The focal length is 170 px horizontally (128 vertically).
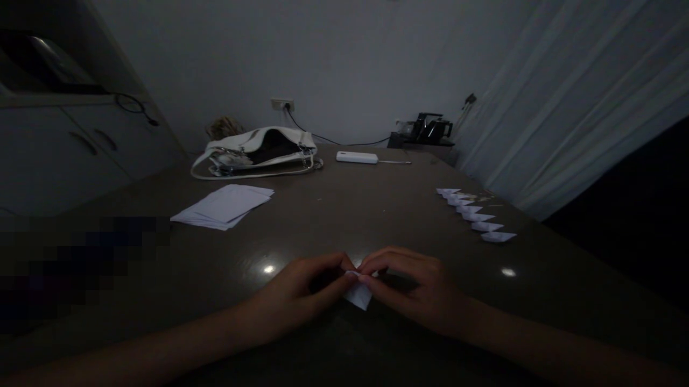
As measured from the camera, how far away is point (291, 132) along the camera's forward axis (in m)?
0.52

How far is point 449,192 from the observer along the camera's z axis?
0.45m

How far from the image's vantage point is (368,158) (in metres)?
0.61

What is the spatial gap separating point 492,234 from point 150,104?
1.59 metres

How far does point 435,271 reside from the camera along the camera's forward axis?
0.15 metres

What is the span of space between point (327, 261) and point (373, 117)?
5.038ft

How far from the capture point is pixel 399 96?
1.28m

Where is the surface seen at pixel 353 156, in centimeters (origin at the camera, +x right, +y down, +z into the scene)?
(2.1, -18.8, 61.5)

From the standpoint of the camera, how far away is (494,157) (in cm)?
111.9

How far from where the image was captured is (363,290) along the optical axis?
178mm

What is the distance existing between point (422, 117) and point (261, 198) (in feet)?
4.64

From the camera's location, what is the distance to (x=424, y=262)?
0.16m

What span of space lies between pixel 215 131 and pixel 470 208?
5.101ft

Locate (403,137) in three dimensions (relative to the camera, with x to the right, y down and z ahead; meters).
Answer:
(0.422, -0.583, 1.298)

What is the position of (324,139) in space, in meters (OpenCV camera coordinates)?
(-0.200, -0.634, 1.459)

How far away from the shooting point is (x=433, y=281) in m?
0.15

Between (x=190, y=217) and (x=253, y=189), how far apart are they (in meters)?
0.13

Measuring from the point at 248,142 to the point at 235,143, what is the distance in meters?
0.04
